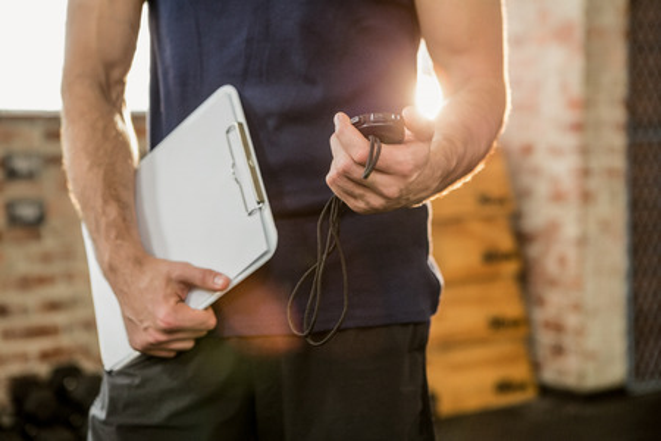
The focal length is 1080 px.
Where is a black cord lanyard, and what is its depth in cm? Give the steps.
Position in the image: (334, 237)
Edges: (301, 334), (384, 113)
Apparent size = √((384 − 301)² + (334 − 113)²) = 236 px
Physical size ≈ 29.6 cm
Distance from the camera = focal length × physical size / apparent size = 1080 × 29.6 / 236 = 135.5 cm
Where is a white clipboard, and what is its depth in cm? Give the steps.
Position in the image: (194, 212)
Edges: (109, 368), (238, 97)
Apparent size = √((238 − 109)² + (368 − 97)²) = 300 px
Physical size ≈ 39.3 cm
Distance from the camera = focal length × physical size / apparent size = 1080 × 39.3 / 300 = 141.5 cm
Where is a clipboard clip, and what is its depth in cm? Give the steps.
Position in the image: (244, 168)
Edges: (234, 122), (256, 210)
Apparent size = √((256 − 234)² + (210 − 122)²) = 91 px
Physical size ≈ 11.5 cm
Distance from the camera = focal length × physical size / apparent size = 1080 × 11.5 / 91 = 136.5 cm
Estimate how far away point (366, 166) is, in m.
1.16
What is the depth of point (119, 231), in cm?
143.5
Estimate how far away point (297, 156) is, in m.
1.41
